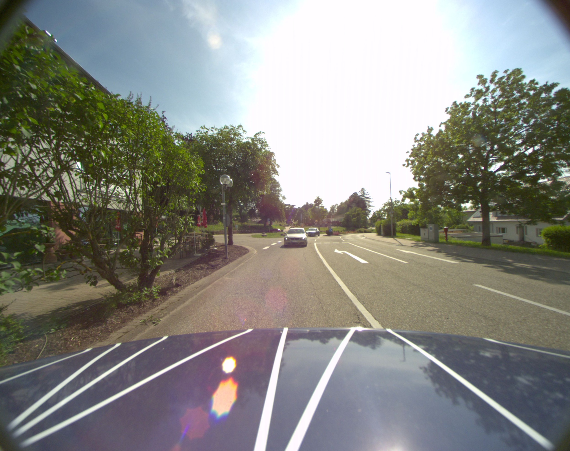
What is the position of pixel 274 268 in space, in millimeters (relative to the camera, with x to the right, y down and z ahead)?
(-470, 1620, 7907)

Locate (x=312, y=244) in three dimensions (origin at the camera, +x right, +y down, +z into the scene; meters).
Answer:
(2.30, 1.51, 17.46)

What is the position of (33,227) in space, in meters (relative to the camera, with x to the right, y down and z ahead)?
(-3.41, -0.01, 2.70)

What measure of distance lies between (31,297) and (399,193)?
21580mm

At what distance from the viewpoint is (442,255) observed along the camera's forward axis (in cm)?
1023

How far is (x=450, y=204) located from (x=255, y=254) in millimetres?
12570

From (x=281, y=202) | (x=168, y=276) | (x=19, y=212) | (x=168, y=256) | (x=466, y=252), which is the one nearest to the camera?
(x=19, y=212)

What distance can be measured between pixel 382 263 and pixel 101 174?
9279 mm

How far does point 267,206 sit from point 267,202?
1.23 meters

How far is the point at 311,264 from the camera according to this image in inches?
337

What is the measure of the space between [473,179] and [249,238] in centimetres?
2218

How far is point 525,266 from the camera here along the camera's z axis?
7271mm

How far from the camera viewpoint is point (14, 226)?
6.81 feet

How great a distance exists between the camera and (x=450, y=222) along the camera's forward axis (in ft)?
193

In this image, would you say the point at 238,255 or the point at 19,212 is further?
the point at 238,255

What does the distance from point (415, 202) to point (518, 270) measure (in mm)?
14349

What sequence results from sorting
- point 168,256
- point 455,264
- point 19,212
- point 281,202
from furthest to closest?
1. point 281,202
2. point 455,264
3. point 168,256
4. point 19,212

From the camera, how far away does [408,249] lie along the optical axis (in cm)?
1322

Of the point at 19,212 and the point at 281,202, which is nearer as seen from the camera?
the point at 19,212

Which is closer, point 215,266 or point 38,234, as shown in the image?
point 38,234

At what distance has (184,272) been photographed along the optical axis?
670cm

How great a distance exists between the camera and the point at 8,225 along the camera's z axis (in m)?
2.31

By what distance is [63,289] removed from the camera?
8.17ft
